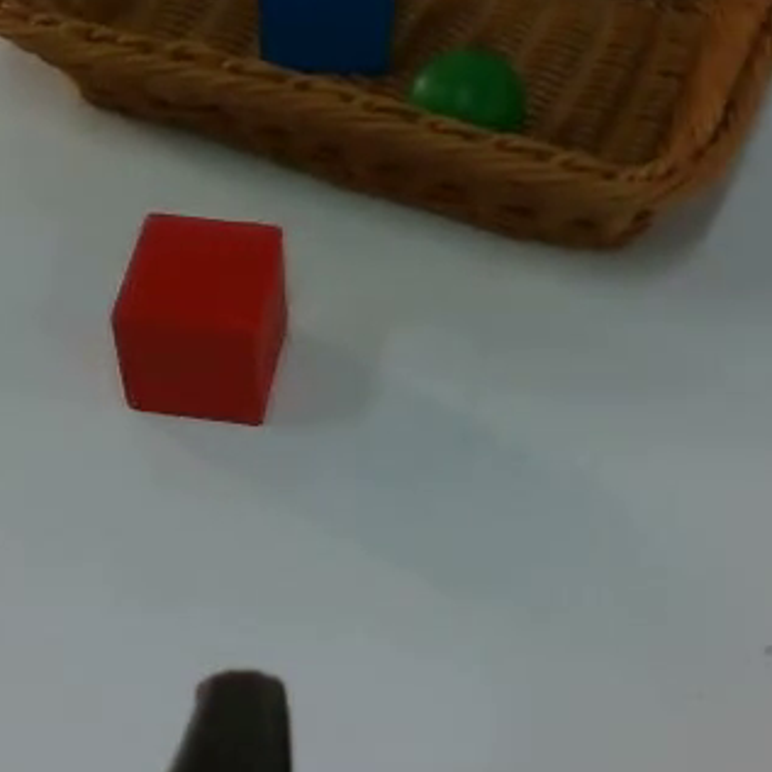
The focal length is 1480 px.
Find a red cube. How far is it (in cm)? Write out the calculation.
Pixel: (200, 315)
Opposite edges: (188, 414), (210, 221)
Span in pixels = sqrt((210 - 188)^2 + (414 - 221)^2) = 194 px
Real span ≈ 6.5 cm
Distance = focal length * real span / span in pixels = 1480 * 6.5 / 194 = 49.6 cm
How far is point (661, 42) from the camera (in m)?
0.597
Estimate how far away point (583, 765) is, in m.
0.416
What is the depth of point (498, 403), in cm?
50.1
